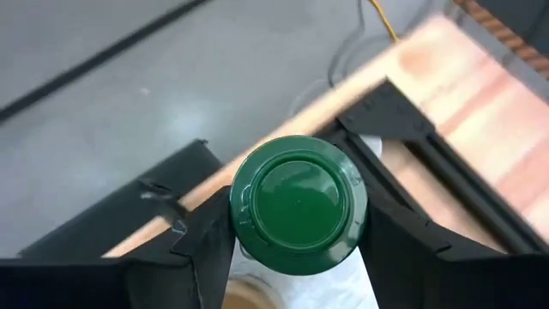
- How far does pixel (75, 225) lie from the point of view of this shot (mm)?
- 571 millimeters
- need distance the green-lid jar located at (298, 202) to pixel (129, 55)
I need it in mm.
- 1475 millimeters
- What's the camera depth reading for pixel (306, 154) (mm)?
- 90 millimeters
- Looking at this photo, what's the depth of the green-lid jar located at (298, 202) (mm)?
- 87 millimeters
